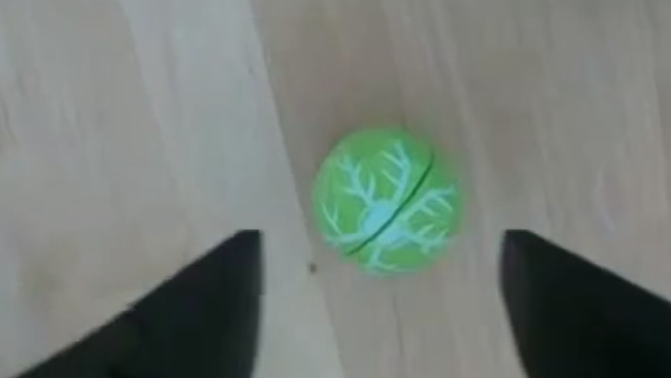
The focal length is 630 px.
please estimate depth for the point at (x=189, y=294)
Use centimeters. 8.0 cm.
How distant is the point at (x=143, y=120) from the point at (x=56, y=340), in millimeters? 102 mm.
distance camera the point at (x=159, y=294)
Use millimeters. 81 mm.
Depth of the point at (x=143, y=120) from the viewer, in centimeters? 23.7 cm.
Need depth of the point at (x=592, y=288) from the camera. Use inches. 3.3 in.
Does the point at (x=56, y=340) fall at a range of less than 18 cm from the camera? No.
